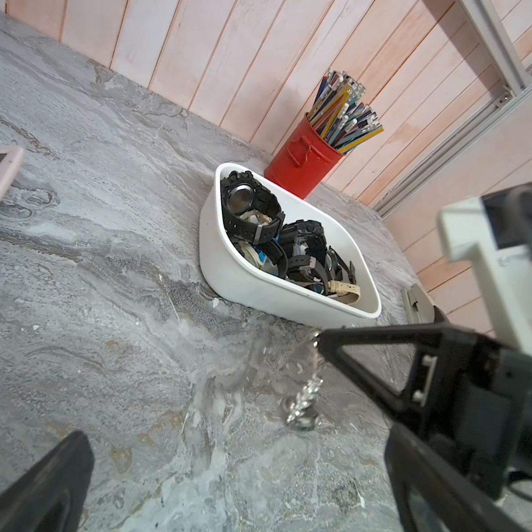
gap fingertips the black watch at pixel (244, 194) = 10.8 inches
